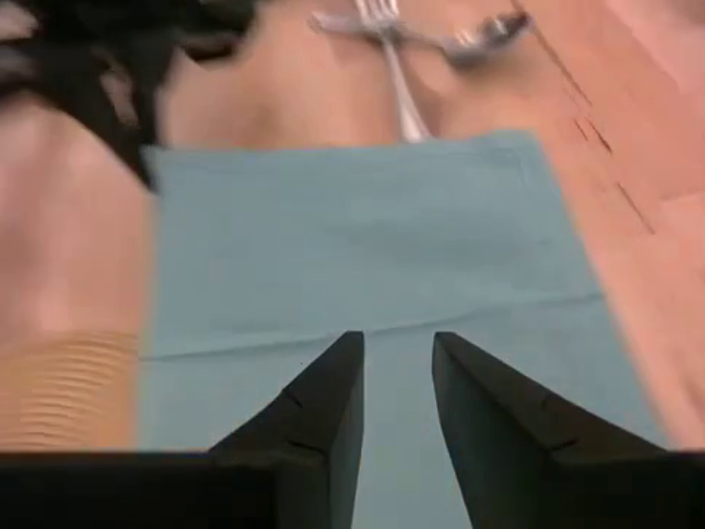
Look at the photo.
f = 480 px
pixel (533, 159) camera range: 10 inches.
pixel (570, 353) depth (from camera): 8 inches.
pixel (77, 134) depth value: 16 inches.
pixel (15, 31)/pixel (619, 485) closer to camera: Pixel (619, 485).
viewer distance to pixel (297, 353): 9 inches.
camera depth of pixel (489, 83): 12 inches.
